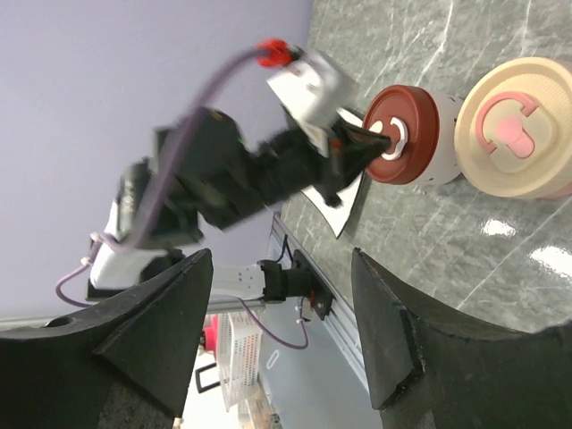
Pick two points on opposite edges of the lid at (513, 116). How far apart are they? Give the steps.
True size ≈ 11.5 cm
Edges: (513, 60), (513, 197)
Size in pixels = 197 − 60 = 137 px
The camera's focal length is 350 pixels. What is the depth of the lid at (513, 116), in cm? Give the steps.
Depth = focal length × true size / size in pixels = 350 × 11.5 / 137 = 29.4 cm
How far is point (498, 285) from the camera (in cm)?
37.3
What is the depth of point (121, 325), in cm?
7.4
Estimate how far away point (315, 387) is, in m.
0.771
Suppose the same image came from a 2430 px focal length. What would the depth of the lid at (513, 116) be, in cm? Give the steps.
Depth = focal length × true size / size in pixels = 2430 × 11.5 / 137 = 204.0 cm
